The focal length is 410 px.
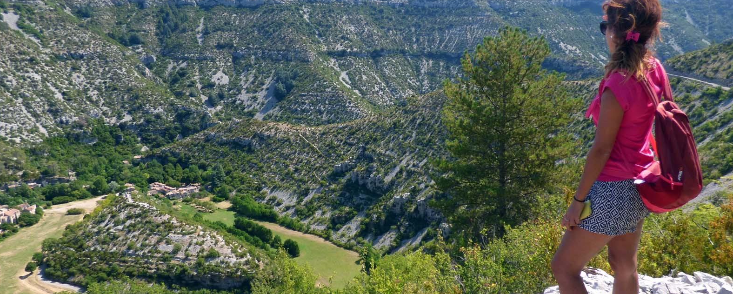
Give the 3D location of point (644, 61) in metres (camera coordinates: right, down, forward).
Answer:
(1.85, -0.57, 2.70)

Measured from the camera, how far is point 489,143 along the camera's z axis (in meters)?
10.9

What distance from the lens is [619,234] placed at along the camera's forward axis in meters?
2.77

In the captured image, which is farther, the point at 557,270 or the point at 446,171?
the point at 446,171

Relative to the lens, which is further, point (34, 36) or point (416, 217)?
point (34, 36)

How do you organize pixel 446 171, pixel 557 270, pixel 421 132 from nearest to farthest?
pixel 557 270
pixel 446 171
pixel 421 132

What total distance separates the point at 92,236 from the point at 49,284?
4337 millimetres

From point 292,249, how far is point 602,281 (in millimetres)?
35506

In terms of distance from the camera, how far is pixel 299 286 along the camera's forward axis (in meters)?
17.5

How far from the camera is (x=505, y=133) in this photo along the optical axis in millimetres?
10695

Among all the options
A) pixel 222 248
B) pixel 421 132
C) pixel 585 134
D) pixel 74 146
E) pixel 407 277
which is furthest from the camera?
pixel 74 146

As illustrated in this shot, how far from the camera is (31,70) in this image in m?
67.7

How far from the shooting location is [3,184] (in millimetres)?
52467

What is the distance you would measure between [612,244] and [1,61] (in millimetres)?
89082

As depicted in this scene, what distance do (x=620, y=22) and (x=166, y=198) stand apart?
58486 millimetres

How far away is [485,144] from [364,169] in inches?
1335

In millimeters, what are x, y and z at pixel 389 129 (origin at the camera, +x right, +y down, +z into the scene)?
(2652, -2011, 46559)

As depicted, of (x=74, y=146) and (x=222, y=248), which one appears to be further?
(x=74, y=146)

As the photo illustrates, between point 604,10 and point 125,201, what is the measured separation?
140 ft

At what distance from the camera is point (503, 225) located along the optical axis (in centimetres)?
1027

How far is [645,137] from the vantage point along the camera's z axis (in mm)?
2578

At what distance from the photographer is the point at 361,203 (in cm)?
4348

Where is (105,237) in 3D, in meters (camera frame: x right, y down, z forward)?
(-21.52, 7.44, 33.95)
